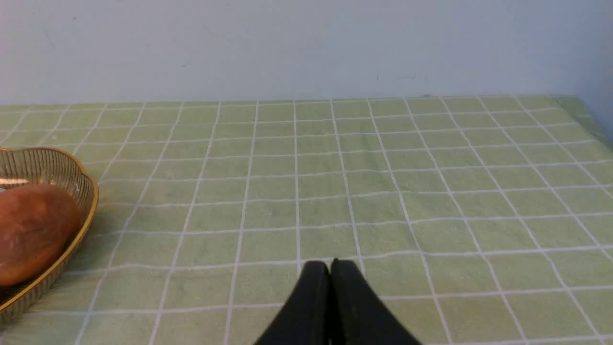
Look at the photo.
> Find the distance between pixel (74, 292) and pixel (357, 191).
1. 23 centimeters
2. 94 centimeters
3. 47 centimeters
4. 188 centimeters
1.
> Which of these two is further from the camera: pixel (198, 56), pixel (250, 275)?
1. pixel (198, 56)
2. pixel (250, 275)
1.
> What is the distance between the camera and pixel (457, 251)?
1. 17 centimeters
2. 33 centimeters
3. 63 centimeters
2.
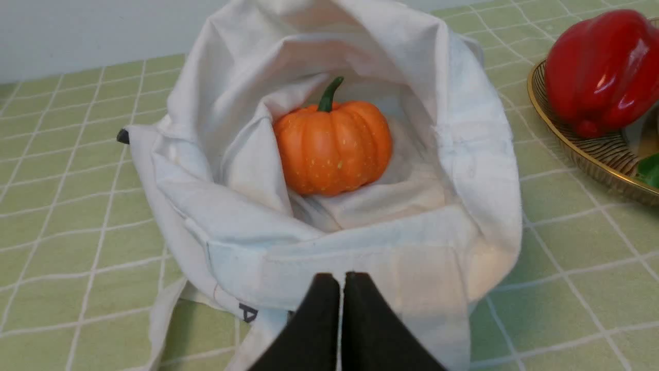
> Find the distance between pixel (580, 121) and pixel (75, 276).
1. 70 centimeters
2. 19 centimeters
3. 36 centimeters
3.
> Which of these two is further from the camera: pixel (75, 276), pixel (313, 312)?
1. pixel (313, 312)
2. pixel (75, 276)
2.
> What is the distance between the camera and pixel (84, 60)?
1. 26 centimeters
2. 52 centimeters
2.
